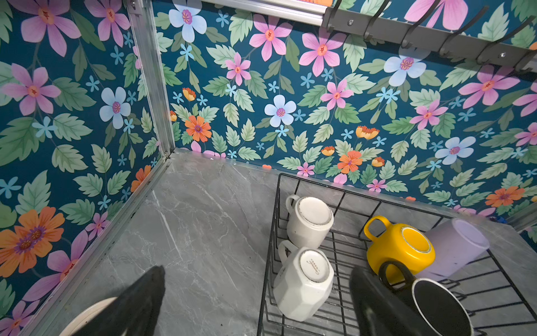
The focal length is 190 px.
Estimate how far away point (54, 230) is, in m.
0.346
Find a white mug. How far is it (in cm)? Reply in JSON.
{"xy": [304, 278], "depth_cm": 26.8}
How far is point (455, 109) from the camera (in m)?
0.463
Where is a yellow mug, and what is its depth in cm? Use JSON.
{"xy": [403, 245], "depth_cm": 34.4}
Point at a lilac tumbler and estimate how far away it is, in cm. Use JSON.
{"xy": [459, 243], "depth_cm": 33.9}
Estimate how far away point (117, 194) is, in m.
0.487
